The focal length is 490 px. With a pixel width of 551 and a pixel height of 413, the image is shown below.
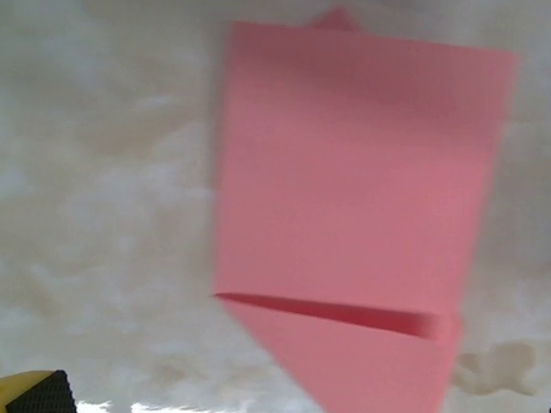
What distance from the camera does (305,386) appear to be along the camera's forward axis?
20.8cm

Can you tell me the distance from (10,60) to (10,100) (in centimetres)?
1.4

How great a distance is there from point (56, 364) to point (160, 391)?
0.134 feet

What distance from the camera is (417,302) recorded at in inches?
7.86

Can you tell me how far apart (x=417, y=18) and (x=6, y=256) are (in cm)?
18.4

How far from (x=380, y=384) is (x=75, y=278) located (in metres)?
0.133

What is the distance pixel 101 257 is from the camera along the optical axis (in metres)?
0.191

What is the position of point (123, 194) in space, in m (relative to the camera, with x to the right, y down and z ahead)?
(-0.057, -0.005, 0.190)

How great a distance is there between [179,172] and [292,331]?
7.9 cm

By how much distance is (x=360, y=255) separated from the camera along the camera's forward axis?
19.4cm

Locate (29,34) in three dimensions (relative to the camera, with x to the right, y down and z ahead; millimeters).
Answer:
(-86, -61, 179)

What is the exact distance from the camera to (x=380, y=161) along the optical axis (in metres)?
0.180

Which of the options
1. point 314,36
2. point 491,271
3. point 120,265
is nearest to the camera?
point 314,36

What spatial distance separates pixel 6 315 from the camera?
18.8cm

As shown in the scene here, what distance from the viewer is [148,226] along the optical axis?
192mm

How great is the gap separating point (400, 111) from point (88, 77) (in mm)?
113

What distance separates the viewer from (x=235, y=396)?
20.4 cm

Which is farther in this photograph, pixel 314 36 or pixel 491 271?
pixel 491 271

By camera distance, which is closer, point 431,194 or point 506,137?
point 431,194

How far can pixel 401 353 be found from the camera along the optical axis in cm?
20.7

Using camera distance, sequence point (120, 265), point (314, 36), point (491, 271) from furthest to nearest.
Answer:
1. point (491, 271)
2. point (120, 265)
3. point (314, 36)

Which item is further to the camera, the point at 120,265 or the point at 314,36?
the point at 120,265

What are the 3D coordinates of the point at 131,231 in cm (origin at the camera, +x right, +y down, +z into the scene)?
(-5.5, 1.0, 19.2)
